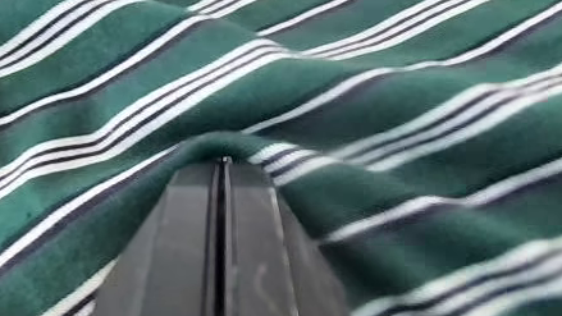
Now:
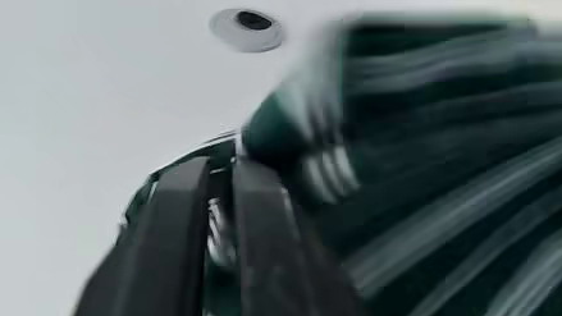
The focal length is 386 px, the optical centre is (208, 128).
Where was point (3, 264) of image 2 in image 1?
out of view
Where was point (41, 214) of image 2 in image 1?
out of view
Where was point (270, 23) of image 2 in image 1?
out of view
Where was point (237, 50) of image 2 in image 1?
out of view
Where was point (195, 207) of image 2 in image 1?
on the gripper
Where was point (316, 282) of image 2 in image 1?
on the gripper
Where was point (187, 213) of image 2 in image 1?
on the gripper
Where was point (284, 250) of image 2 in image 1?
on the gripper
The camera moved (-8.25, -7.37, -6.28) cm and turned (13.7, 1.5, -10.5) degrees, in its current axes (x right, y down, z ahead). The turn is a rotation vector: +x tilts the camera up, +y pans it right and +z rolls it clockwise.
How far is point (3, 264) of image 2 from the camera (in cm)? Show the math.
Match in image 1: out of view, so can't triangulate
Depth ≈ 16.4 cm
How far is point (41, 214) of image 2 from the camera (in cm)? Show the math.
Match in image 1: out of view, so can't triangulate
Depth ≈ 18.0 cm
